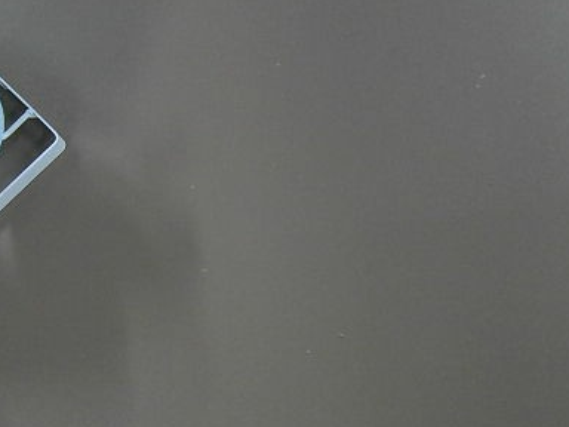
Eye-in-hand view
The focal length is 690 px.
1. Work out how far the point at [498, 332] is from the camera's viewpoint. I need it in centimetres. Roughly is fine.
39 cm
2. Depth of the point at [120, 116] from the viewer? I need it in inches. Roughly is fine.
17 in
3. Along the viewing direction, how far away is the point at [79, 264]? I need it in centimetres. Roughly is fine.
40 cm
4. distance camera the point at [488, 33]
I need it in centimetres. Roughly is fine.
43 cm
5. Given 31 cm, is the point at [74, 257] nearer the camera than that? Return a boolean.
false
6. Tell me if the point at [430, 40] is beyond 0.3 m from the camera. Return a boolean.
true
